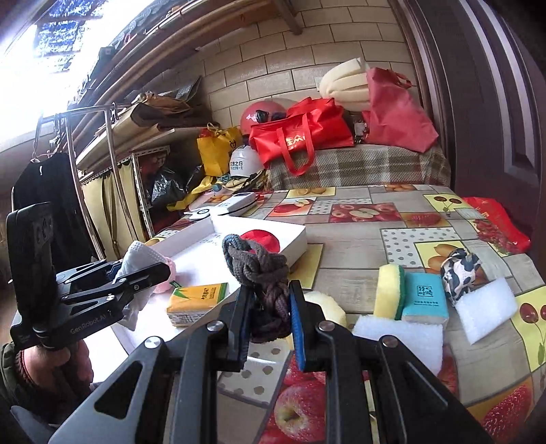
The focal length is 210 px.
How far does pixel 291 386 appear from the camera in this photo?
0.142 metres

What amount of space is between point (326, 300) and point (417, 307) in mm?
94

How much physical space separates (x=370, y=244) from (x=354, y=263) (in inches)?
2.45

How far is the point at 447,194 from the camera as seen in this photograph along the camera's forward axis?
434 mm

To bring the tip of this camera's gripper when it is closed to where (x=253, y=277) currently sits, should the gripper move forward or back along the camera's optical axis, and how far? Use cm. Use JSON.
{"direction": "back", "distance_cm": 2.3}

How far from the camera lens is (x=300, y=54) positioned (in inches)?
32.66

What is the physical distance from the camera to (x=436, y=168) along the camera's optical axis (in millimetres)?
548

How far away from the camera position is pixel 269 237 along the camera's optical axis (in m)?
0.302

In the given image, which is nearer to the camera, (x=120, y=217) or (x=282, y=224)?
(x=282, y=224)

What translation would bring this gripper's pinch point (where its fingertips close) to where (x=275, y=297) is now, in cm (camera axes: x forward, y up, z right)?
(-2.4, 0.3, 0.1)

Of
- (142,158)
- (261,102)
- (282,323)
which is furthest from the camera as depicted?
(142,158)

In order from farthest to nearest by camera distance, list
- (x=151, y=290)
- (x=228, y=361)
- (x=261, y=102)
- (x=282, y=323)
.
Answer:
1. (x=261, y=102)
2. (x=151, y=290)
3. (x=282, y=323)
4. (x=228, y=361)

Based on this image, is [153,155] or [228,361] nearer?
[228,361]

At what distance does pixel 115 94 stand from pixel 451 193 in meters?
1.810

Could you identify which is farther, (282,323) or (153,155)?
(153,155)

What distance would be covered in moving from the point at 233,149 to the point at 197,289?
0.930 meters

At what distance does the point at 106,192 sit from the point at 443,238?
176.5cm

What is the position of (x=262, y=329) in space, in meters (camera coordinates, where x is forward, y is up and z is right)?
(0.096, -0.048, -0.004)

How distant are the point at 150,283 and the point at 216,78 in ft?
4.404

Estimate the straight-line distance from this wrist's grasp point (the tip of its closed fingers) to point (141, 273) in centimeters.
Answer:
12.0

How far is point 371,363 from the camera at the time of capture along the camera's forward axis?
0.062 meters

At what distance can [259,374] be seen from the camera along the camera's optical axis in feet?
0.519

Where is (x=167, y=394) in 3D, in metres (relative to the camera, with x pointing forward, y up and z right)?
(0.051, -0.057, -0.037)

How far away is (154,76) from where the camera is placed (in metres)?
1.080

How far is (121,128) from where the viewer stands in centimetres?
69.6

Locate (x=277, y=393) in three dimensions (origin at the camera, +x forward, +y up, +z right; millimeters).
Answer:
(138, -134, 6)

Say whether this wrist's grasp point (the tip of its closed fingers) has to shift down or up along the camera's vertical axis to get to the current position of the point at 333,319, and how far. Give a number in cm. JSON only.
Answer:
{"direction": "down", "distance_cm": 4.3}
